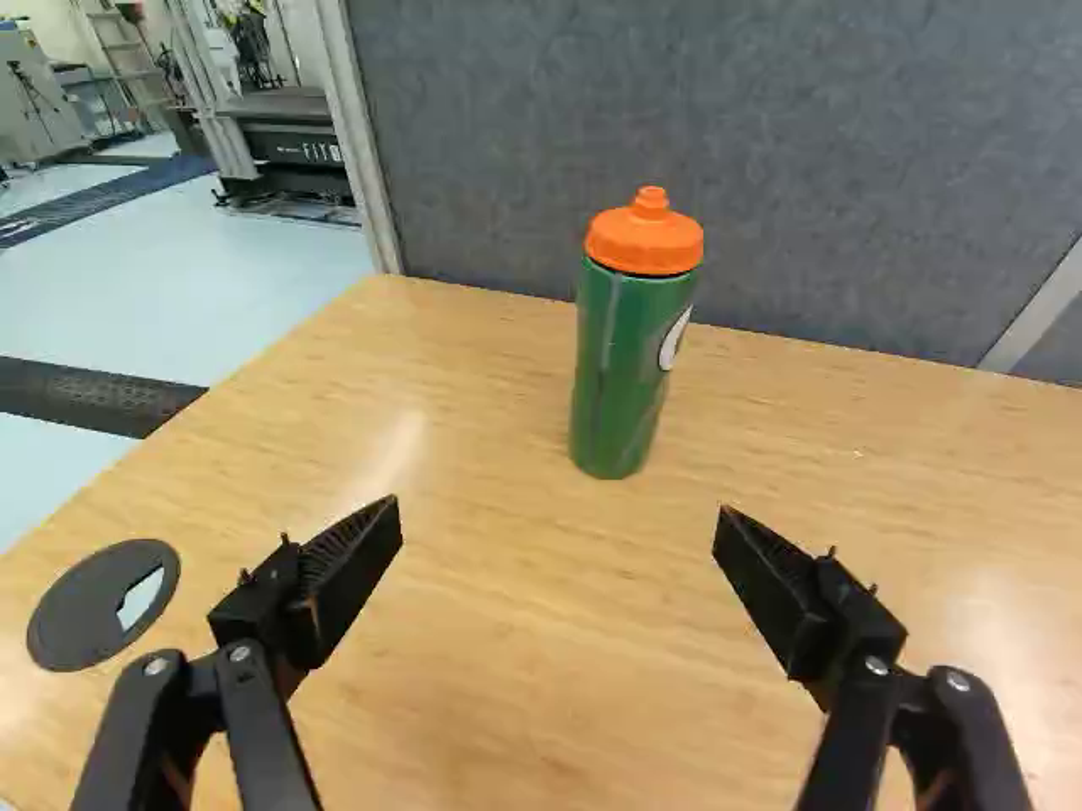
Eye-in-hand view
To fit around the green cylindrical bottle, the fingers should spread 6.6 cm.
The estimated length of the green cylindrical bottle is 21.7 cm.
